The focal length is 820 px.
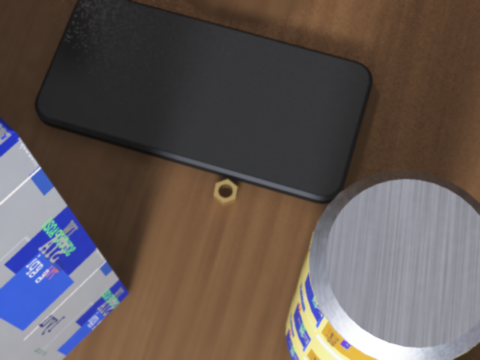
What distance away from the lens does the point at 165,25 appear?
37.8 centimetres

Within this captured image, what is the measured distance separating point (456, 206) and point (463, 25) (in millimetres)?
192

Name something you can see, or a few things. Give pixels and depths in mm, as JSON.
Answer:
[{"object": "phone", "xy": [207, 97], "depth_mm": 366}]

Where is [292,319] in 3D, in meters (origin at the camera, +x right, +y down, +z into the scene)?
(0.019, 0.049, 0.290)

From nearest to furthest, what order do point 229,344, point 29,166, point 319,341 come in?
point 29,166 < point 319,341 < point 229,344

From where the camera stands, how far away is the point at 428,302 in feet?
0.689

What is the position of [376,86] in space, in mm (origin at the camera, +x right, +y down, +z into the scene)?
(63, -43, 377)

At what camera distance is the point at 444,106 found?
14.70 inches

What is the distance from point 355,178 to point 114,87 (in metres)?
0.115

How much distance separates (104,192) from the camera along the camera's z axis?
0.361m

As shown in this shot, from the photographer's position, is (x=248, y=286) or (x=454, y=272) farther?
(x=248, y=286)

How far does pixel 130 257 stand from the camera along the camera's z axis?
1.153 ft

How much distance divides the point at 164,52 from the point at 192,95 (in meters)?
0.025

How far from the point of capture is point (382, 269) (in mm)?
213

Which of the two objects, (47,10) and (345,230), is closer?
(345,230)

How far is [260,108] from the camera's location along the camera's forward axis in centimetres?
36.4

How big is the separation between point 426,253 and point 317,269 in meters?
0.029

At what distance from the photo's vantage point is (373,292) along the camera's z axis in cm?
21.1
